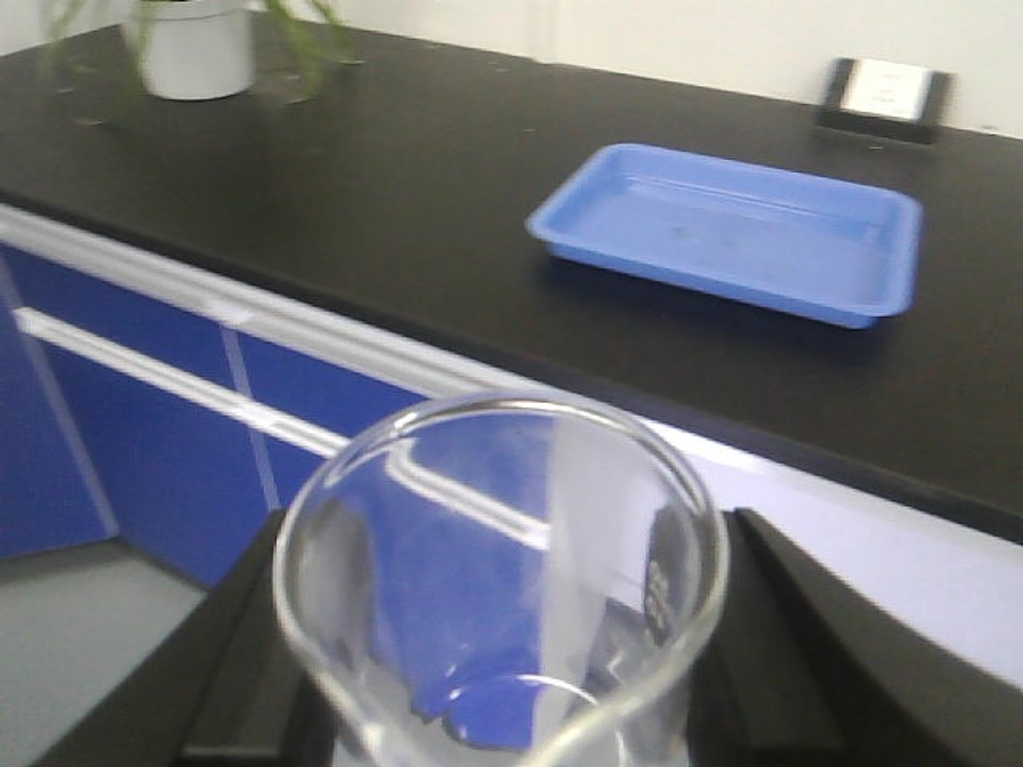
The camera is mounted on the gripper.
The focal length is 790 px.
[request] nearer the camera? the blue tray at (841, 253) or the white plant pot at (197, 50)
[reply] The blue tray.
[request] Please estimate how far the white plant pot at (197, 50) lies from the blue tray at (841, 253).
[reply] 83 centimetres.
